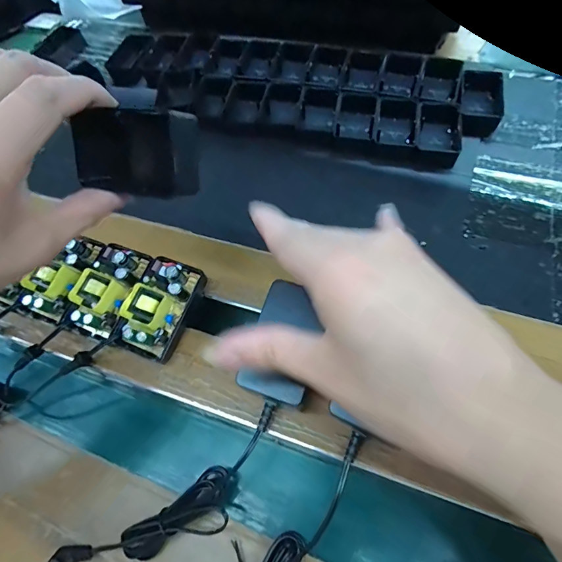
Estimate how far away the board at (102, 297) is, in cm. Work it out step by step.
Edges: (125, 246), (78, 330)
Actual size ≈ 7.0 cm
Size in pixels = √((125 - 78)² + (330 - 246)²) = 96 px
Focal length ≈ 380 px
Depth = focal length · actual size / size in pixels = 380 · 7.0 / 96 = 27.7 cm
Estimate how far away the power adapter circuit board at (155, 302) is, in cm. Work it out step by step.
Edges: (182, 262), (136, 353)
Actual size ≈ 7.2 cm
Size in pixels = √((182 - 136)² + (353 - 262)²) = 102 px
Depth = focal length · actual size / size in pixels = 380 · 7.2 / 102 = 26.8 cm
